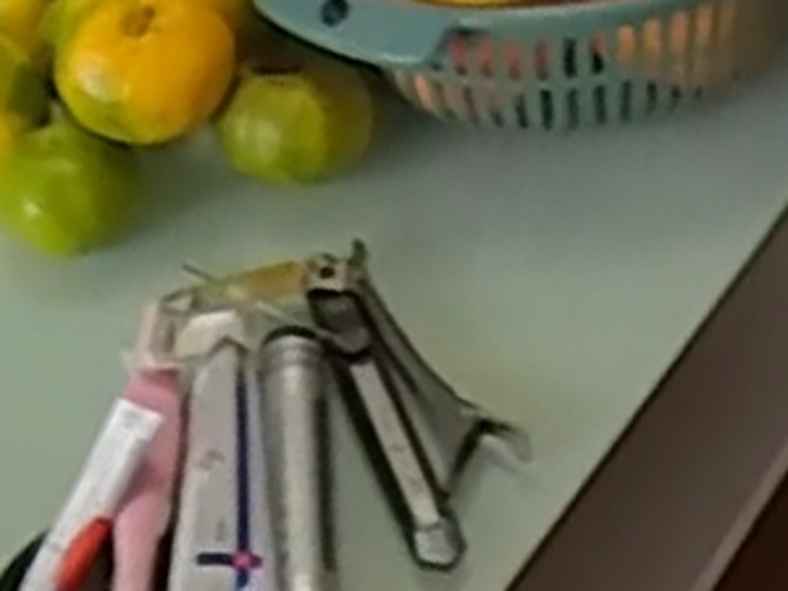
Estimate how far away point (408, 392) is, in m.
0.495
